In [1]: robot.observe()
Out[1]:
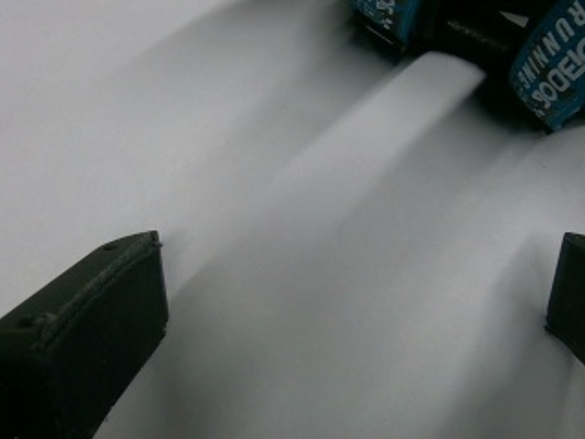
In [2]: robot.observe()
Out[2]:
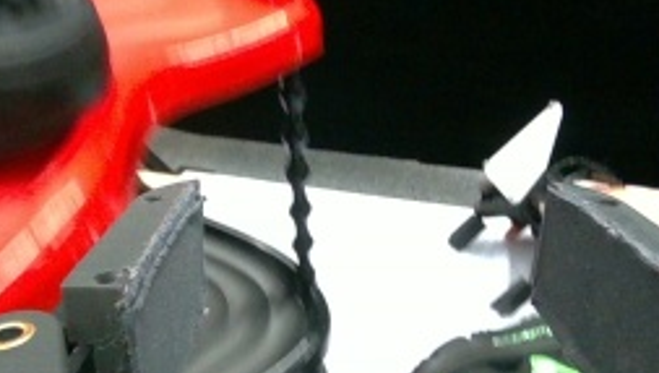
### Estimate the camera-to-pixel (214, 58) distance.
Approximately 21.5 centimetres.

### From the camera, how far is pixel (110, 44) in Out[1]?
I'd estimate 14.9 centimetres.

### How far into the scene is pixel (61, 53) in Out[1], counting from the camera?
That's 15.3 centimetres.

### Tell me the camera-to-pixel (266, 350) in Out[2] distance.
Estimated at 36.4 centimetres.

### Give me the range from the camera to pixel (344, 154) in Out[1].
Depth: 12.2 centimetres.

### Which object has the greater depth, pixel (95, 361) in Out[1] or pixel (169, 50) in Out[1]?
Pixel (169, 50) in Out[1], I'd say.

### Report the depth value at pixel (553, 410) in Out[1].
About 8.2 centimetres.

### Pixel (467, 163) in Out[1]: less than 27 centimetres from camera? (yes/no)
yes

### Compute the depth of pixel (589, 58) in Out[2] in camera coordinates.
I'd estimate 132.0 centimetres.

